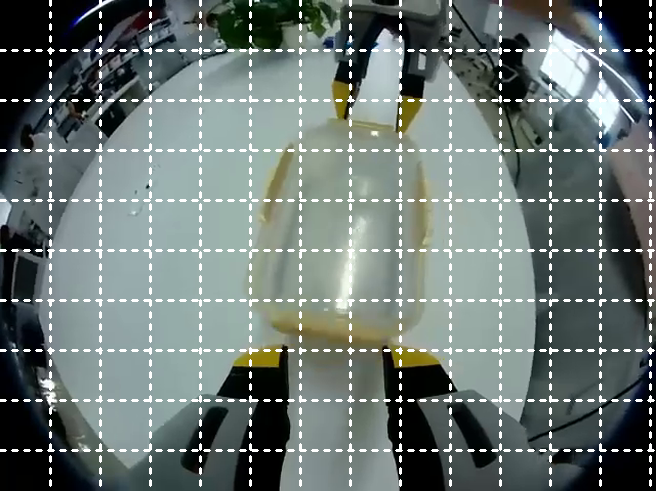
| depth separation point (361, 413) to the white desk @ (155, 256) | 57 mm |
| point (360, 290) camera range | 187 mm |
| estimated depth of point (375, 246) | 203 mm |
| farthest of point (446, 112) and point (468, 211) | point (446, 112) |
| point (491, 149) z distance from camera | 282 mm |
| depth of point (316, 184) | 231 mm |
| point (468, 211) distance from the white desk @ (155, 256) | 392 mm |
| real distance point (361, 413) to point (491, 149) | 426 mm |
